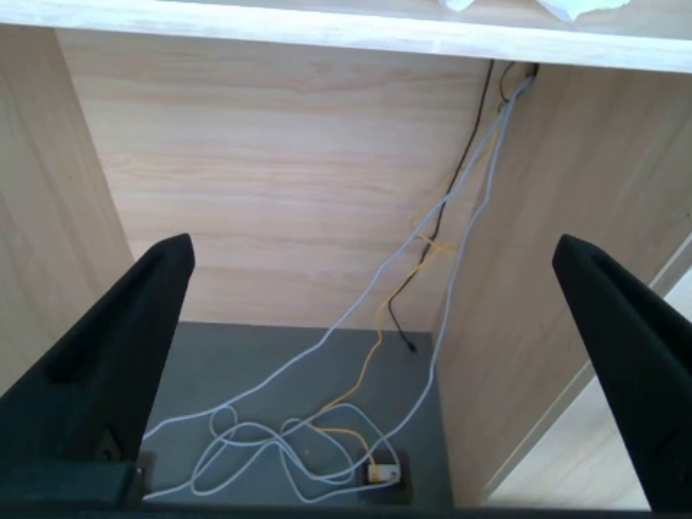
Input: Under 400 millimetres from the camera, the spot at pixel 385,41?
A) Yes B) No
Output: A) Yes
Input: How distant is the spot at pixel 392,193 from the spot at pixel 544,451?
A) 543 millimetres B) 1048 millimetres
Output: A) 543 millimetres
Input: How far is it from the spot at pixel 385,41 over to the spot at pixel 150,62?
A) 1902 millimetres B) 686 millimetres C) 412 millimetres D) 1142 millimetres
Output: B) 686 millimetres
